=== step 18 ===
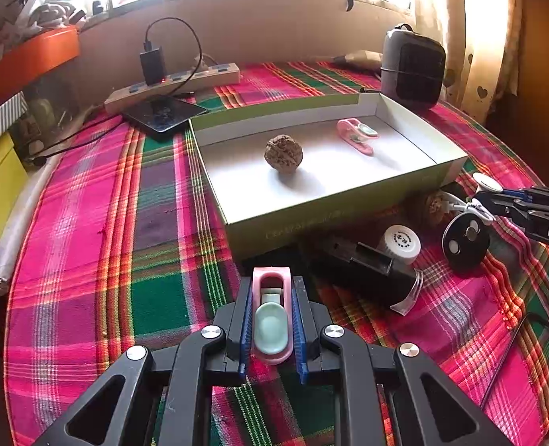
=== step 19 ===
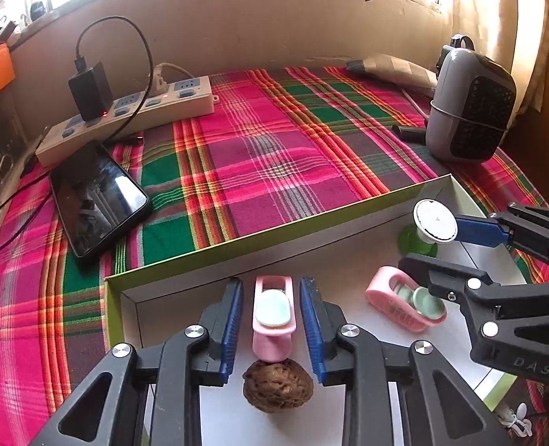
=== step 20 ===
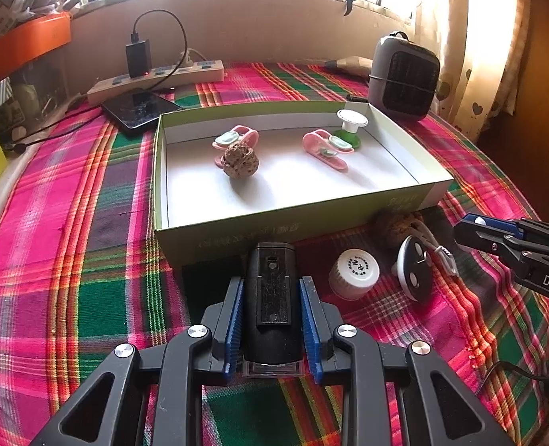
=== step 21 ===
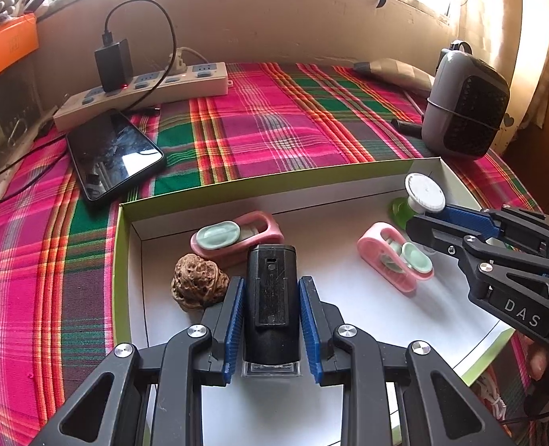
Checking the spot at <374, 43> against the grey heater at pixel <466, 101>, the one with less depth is the grey heater at pixel <466, 101>.
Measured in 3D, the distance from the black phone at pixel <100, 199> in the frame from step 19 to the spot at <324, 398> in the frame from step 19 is 21.6 centimetres.
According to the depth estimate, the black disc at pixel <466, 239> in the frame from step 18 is 13.9 centimetres from the camera.
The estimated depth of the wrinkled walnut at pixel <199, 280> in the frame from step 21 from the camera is 10.3 centimetres.
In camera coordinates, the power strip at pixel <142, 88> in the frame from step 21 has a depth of 24.3 centimetres.
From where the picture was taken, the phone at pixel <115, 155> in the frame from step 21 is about 18.1 centimetres away.
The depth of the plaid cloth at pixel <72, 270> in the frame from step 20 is 12.8 centimetres.
